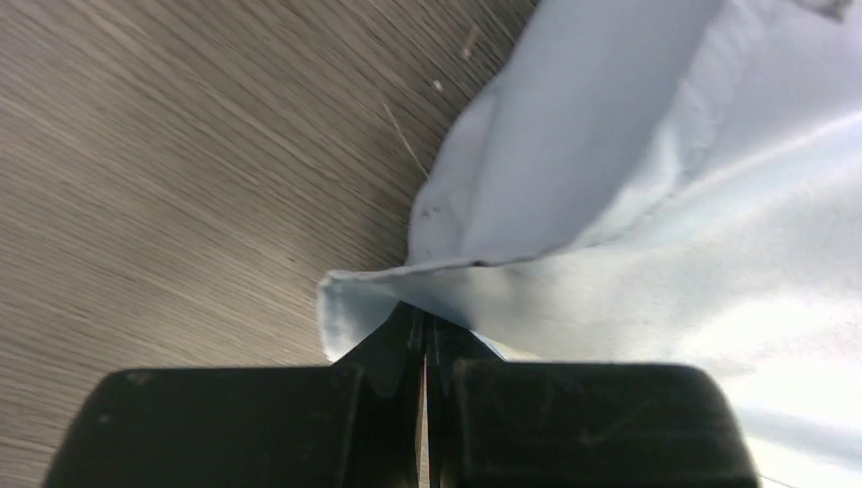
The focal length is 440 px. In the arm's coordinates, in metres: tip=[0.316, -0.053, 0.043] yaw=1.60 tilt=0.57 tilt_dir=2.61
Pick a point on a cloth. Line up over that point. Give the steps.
Cloth: pixel (635, 219)
Spot straight below the gripper: (400, 264)
Gap right in the picture: about 0.081 m
Gap up in the picture: about 0.021 m
Picture right, in the arm's axes = (cos(yaw), sin(yaw)) = (cos(1.60), sin(1.60)) = (-0.029, 1.000)
Picture up, in the arm's axes = (-sin(yaw), cos(yaw)) = (-1.000, -0.029)
Move = gap right * picture right + gap up * picture up = 0.081 * (-0.029, 1.000) + 0.021 * (-1.000, -0.029) = (-0.023, 0.080) m
Target = tip + move = (0.316, -0.053) + (-0.023, 0.080) = (0.293, 0.027) m
Length of the move = sqrt((-0.023)^2 + 0.080^2) = 0.083 m
Lined up to begin with (within 0.02 m)? 0.083 >= 0.02, so no
